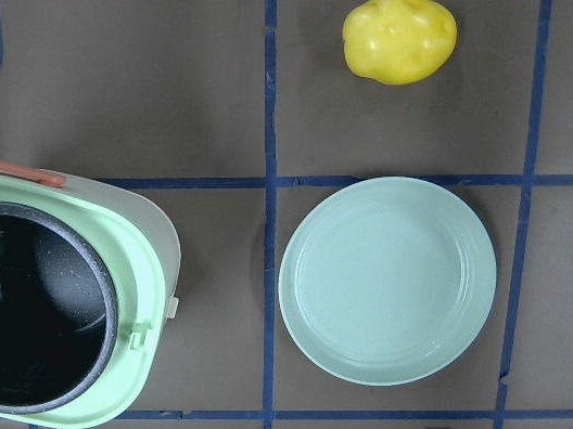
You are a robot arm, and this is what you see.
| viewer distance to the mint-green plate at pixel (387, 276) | 0.48 m |
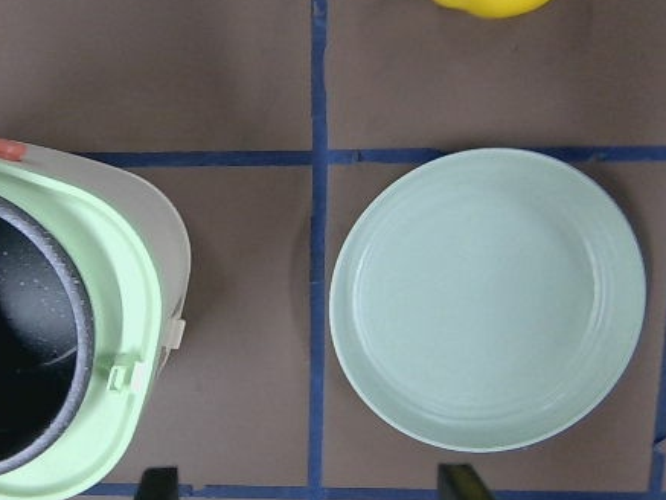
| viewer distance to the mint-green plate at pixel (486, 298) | 0.47 m |
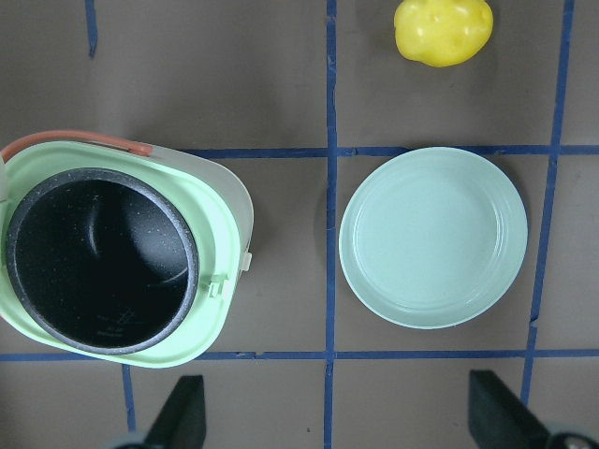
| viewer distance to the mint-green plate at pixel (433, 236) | 0.48 m |
